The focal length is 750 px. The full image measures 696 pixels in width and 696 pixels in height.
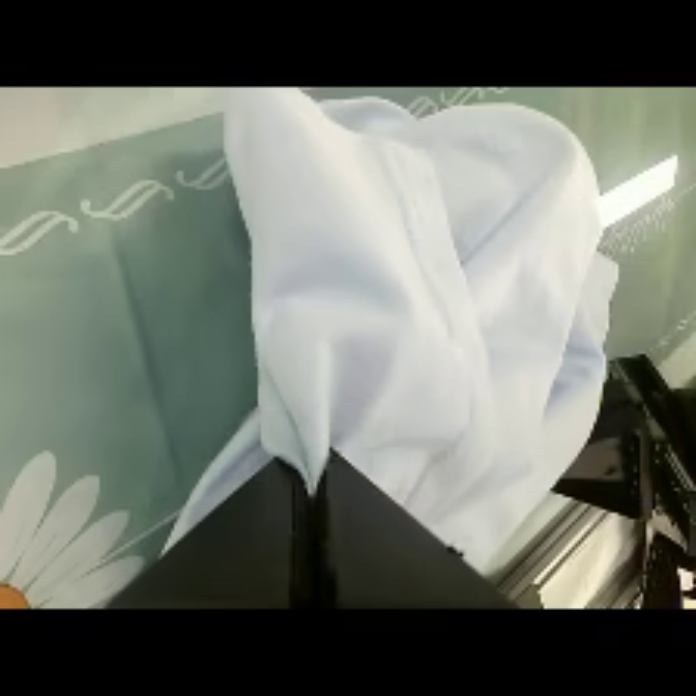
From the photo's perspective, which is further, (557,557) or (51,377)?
(557,557)

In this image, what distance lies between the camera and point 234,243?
0.884 feet

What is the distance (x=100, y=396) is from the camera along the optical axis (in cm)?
24.4

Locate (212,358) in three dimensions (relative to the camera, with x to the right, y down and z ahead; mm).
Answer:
(-41, 0, 273)

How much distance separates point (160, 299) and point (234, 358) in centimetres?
4.1

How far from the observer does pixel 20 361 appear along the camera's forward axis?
22.3 cm

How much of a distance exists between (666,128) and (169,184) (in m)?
0.380

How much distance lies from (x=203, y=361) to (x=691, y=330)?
47.8 centimetres

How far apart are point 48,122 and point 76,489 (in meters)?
0.115

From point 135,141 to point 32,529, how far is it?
0.127 metres

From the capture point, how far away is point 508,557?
46.5 centimetres

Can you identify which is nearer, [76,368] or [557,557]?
[76,368]

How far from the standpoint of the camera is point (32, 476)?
234mm

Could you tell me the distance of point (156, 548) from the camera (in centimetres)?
27.5

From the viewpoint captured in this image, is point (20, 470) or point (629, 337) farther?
point (629, 337)

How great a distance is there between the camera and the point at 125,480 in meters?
0.258

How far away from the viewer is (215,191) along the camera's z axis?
10.19 inches

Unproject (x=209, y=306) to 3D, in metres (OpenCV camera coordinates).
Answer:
(-0.041, -0.019, 0.267)

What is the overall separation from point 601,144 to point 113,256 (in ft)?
1.041

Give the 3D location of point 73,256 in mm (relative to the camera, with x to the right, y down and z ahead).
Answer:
(-77, -32, 228)

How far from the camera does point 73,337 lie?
0.233 meters
